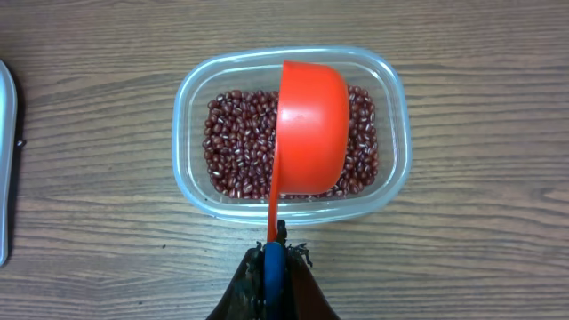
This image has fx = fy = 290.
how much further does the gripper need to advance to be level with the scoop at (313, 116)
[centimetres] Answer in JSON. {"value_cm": 3.1}
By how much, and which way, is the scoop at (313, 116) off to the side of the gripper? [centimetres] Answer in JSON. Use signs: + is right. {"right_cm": 1.1}
